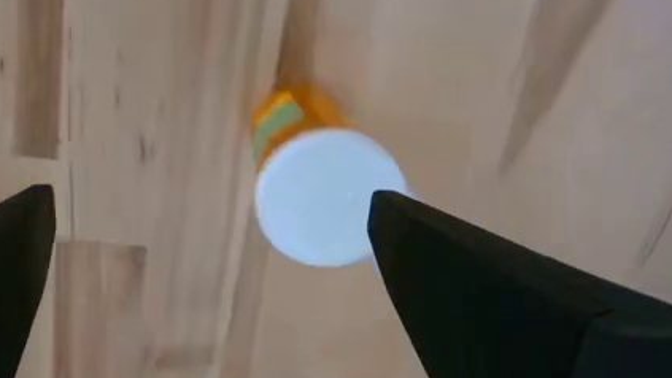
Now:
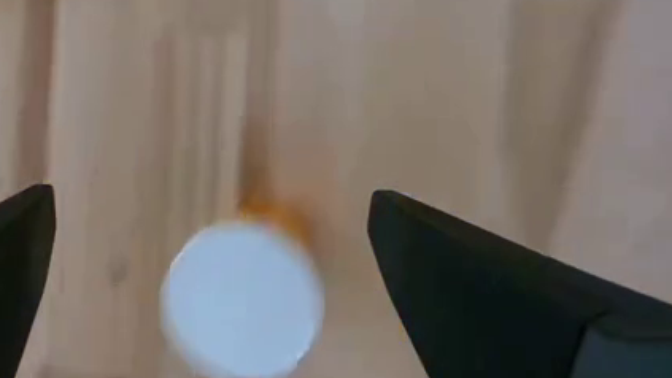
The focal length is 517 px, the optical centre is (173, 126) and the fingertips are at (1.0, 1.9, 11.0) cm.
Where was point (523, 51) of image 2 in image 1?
out of view
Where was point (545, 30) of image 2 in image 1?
out of view
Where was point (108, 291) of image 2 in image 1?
[136, 168]
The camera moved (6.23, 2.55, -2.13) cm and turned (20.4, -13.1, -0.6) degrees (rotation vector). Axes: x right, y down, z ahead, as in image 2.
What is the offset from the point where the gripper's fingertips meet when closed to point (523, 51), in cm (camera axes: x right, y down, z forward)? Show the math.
Match in image 1: out of view, so can't triangulate
Depth by eye ~ 18.3 cm
Right of the camera = (x - centre x) * depth / focal length = (523 - 173) * 18.3 / 517 = 12.4 cm
Down from the camera = (y - centre y) * depth / focal length = (51 - 126) * 18.3 / 517 = -2.7 cm
From the fingertips = (right, down, depth) - fingertips = (12.4, -2.7, 18.3) - (1.0, 1.9, 11.0) = (11.4, -4.6, 7.3) cm
Between the fingers? no
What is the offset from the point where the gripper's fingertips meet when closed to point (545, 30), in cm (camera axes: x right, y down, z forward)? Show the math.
Match in image 1: out of view, so can't triangulate
Depth by eye ~ 18.2 cm
Right of the camera ~ 13.3 cm
Down from the camera ~ -3.4 cm
From the fingertips = (right, down, depth) - fingertips = (13.3, -3.4, 18.2) - (1.0, 1.9, 11.0) = (12.3, -5.3, 7.2) cm
Between the fingers? no
